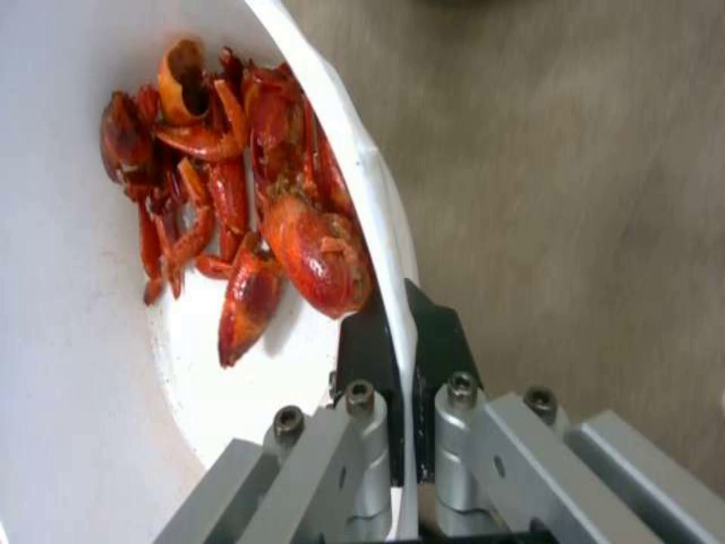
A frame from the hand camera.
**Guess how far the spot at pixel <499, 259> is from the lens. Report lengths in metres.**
I'd say 0.754 metres.

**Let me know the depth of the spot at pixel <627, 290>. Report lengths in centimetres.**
65.3 centimetres from the camera.

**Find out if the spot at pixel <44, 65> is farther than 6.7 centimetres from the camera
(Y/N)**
Y.

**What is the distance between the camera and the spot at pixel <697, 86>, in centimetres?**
That's 54.8 centimetres.

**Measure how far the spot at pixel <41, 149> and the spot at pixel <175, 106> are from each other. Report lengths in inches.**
Approximately 2.7 inches.

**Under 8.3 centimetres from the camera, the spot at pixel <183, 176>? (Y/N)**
N.

